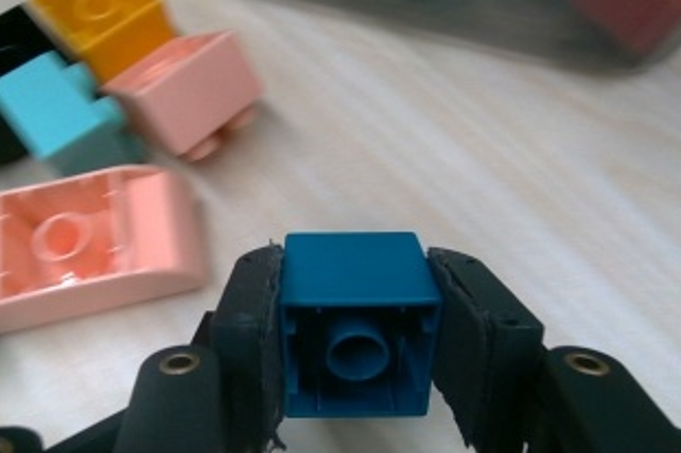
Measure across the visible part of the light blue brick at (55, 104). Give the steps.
True size ≈ 3.4 cm
Endpoints: (25, 64), (101, 165)
Size in the image = √((101 - 25)² + (165 - 64)²) = 126 px
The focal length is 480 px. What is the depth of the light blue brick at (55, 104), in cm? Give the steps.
Distance = focal length · true size / size in the image = 480 · 3.4 / 126 = 13.0 cm
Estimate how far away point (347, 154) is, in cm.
15.5
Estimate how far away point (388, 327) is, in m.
0.093
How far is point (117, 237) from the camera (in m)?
0.120
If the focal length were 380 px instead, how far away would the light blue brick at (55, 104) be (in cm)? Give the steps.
Distance = focal length · true size / size in the image = 380 · 3.4 / 126 = 10.3 cm
